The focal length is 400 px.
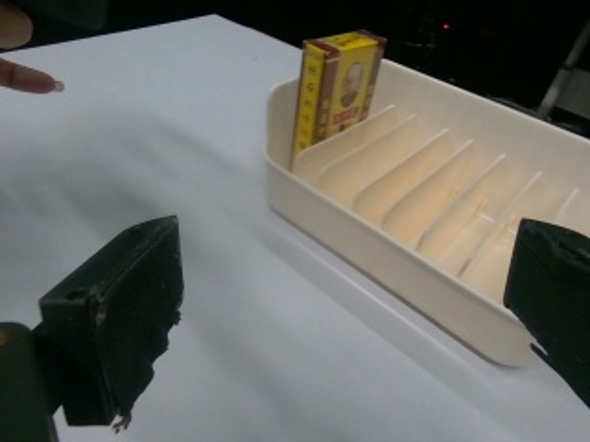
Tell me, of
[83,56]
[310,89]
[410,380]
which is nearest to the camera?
[410,380]

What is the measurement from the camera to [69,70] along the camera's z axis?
0.476 m

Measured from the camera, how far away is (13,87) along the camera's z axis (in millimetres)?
239

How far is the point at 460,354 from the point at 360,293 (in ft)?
0.231

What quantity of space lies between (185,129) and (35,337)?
1.191 feet

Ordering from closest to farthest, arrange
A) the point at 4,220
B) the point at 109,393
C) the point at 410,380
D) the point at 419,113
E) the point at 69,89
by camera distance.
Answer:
1. the point at 109,393
2. the point at 410,380
3. the point at 4,220
4. the point at 419,113
5. the point at 69,89

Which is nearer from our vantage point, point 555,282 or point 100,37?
point 555,282

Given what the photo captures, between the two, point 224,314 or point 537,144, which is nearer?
point 224,314

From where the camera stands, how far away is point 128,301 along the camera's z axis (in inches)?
2.69

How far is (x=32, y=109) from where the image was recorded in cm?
40.4

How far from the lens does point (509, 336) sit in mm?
210

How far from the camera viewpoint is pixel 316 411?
208 millimetres

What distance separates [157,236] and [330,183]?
0.200 m

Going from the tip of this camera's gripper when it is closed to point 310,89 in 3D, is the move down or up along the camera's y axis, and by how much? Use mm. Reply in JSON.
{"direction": "up", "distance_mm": 95}

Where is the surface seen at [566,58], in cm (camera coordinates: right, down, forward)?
(100.0, -60.0, 143.9)

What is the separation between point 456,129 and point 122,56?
434 millimetres

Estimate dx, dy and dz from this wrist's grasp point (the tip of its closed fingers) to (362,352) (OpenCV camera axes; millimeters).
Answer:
(28, 71, 123)

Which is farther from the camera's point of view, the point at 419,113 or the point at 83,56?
the point at 83,56

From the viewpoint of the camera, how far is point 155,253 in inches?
3.06

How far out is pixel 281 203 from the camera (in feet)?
0.986

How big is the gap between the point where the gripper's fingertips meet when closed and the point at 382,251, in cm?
14.1

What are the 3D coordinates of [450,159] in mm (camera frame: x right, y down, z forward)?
(112, -44, 284)

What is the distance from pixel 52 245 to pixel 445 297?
0.257m

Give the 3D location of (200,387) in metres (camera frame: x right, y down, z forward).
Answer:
(-0.050, 0.088, 0.212)

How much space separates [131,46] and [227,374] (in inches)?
19.53

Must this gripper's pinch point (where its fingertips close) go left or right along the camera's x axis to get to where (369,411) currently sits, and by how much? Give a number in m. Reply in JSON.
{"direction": "right", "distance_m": 0.028}

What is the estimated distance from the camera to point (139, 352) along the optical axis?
0.072m
